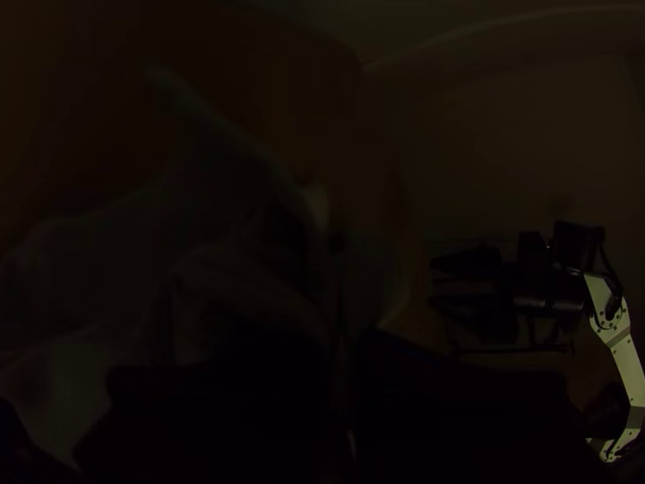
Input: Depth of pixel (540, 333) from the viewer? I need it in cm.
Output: About 32.0cm.
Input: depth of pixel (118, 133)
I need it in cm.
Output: Estimated at 15.9cm.
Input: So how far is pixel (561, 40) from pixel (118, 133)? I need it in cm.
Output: Just about 118.9cm.
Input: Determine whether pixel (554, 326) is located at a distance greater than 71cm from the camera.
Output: no
